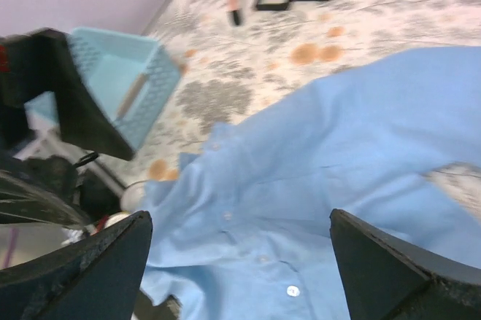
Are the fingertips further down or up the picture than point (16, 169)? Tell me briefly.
In the picture, the fingertips appear further down.
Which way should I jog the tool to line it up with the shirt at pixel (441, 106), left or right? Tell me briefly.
Right!
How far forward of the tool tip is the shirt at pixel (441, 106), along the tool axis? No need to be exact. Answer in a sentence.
That'd be 22 cm.
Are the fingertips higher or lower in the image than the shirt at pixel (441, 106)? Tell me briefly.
The fingertips are lower in the image.
